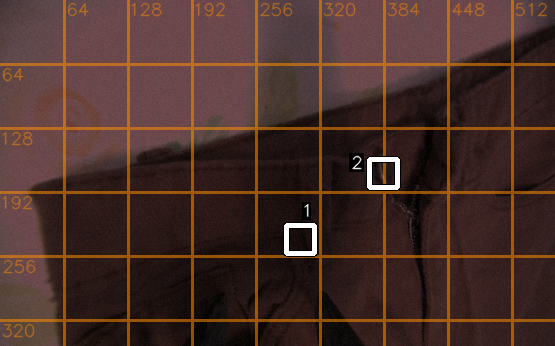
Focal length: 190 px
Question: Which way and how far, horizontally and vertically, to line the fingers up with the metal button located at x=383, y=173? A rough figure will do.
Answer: To line the gripper up with the metal button located at x=383, y=173, it should move 3 inches to the right and 2 inches up.

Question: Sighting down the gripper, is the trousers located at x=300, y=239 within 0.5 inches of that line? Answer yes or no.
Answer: no

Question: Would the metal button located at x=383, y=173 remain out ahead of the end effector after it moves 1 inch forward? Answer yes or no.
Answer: yes

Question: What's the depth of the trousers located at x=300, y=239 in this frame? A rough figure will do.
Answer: The distance between the lens and the trousers located at x=300, y=239 is 4 inches.

